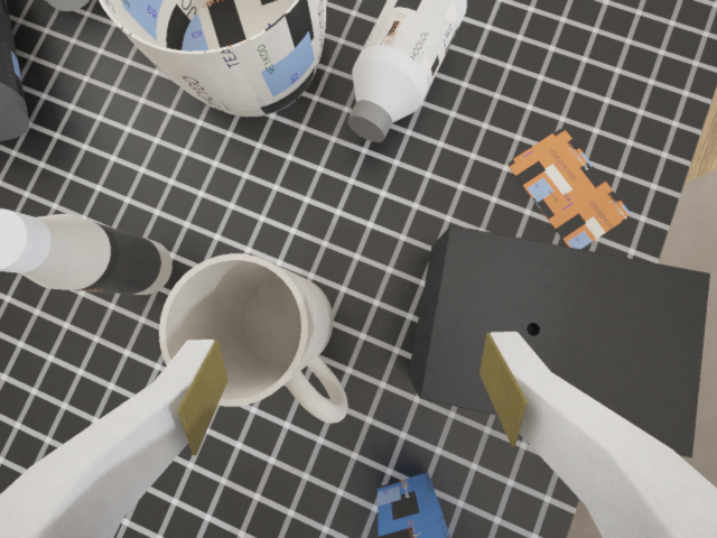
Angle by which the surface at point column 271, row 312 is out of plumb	90°
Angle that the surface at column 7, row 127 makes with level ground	90°
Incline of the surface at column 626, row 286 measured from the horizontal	0°
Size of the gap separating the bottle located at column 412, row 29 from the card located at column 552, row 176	0.083 m
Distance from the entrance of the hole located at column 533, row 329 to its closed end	0.009 m
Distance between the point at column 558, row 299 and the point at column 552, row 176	0.125 m
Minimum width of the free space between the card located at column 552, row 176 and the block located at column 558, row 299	0.016 m
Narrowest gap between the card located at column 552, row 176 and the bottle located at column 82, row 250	0.277 m
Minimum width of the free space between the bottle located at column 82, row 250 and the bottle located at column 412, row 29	0.171 m
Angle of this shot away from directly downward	7°
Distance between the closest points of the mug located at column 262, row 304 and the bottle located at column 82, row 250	0.065 m
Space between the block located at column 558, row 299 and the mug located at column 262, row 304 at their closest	0.042 m
